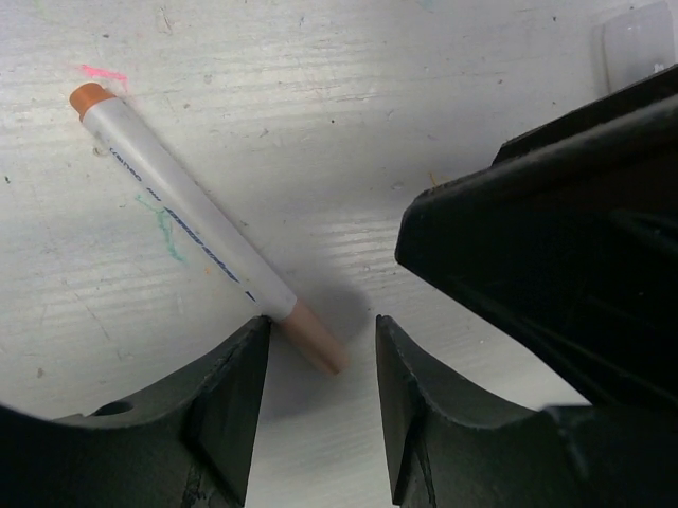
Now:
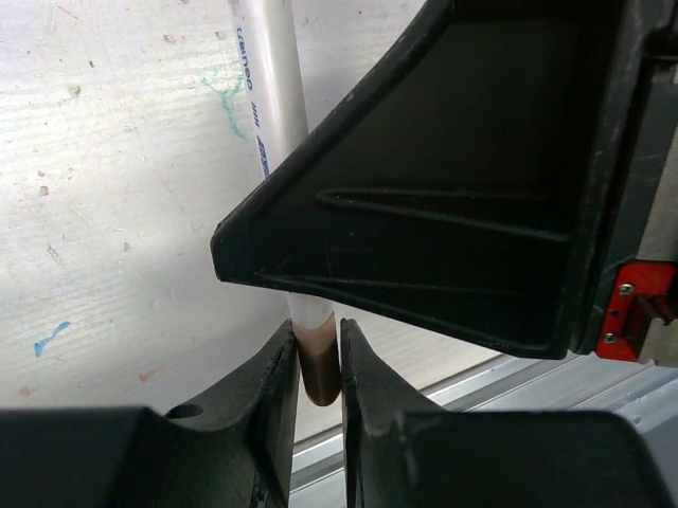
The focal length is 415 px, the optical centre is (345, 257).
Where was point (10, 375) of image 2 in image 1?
out of view
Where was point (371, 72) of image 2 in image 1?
moved
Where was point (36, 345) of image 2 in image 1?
out of view
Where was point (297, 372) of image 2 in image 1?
on the gripper
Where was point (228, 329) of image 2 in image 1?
hidden
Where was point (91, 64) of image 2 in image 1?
[6, 178]
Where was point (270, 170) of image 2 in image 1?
moved
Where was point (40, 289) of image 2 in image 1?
out of view
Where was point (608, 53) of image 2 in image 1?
moved
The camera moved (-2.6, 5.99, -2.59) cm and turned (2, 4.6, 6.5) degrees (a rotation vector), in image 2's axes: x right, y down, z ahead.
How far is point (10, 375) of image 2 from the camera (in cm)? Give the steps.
Match in image 1: out of view, so can't triangulate
Depth by eye ≈ 14.8 cm
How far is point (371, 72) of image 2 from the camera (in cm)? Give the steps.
Match in image 1: it moved, so can't triangulate
Depth by eye ≈ 7.1 cm
